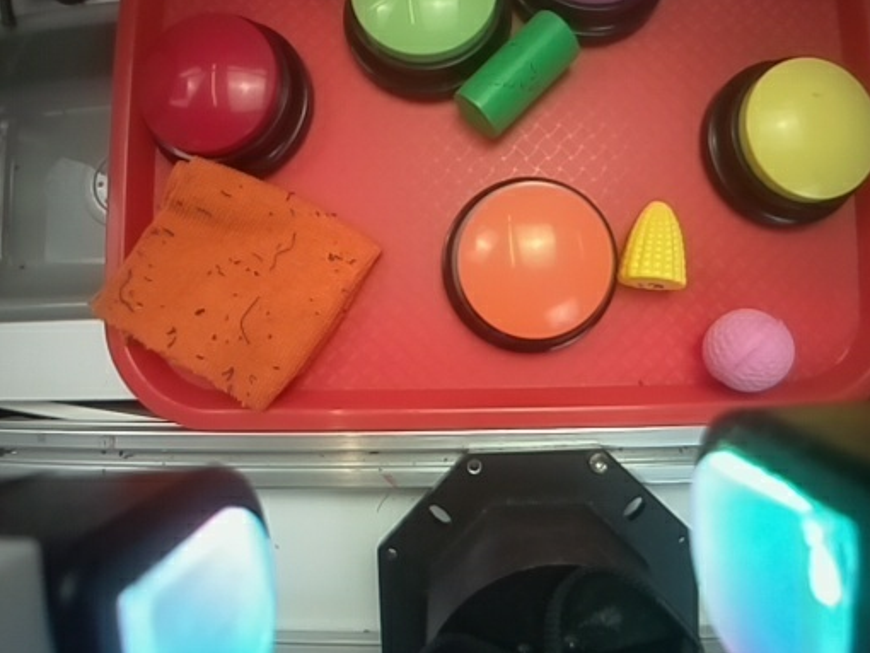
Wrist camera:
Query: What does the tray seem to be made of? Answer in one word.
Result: Plastic
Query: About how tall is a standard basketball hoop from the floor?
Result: A standard basketball hoop is about 3 metres, or 10 feet, above the floor.
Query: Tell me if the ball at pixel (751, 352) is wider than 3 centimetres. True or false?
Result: true
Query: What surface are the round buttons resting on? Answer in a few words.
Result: A red tray
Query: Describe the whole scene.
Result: A tray holds several round dome-topped buttons in different colours, along with a folded orange cloth, a green cylinder, a toy piece of corn and a small pink ball. The cloth is speckled with dark marks. Parts of a gripper show along the bottom, with two blurry, shiny fingertips at the sides.
